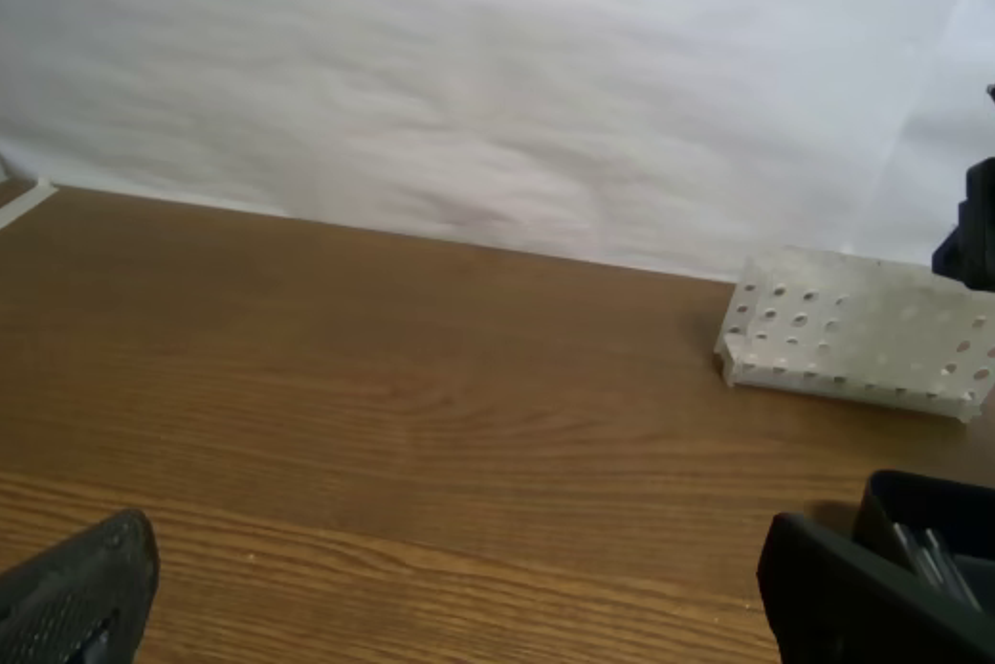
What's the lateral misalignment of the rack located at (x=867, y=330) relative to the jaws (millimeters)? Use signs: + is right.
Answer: 268
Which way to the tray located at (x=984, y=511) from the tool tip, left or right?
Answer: right
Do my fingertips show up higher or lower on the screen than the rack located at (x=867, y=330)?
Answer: lower
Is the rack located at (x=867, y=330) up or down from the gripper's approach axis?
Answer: down
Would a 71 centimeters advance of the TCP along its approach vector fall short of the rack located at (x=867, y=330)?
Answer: no
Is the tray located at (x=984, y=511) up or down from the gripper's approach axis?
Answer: down
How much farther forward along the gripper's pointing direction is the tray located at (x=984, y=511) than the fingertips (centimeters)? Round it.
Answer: 19
